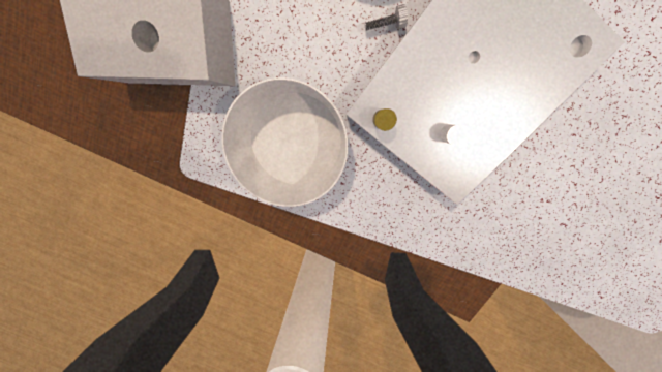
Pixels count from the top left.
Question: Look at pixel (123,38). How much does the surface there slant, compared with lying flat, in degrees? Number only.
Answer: 0

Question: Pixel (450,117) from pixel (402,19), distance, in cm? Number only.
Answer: 10

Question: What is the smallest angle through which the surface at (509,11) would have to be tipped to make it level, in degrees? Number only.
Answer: 0

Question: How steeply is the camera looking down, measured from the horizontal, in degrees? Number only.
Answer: 73

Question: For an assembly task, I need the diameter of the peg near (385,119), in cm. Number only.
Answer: 2

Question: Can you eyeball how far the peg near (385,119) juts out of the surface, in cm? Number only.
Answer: 2

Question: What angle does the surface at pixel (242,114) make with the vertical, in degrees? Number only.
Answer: 8

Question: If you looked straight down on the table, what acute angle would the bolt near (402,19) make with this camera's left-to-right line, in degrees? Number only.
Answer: 12

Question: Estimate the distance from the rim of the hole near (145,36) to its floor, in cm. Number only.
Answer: 2

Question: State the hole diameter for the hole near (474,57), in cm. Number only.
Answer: 1

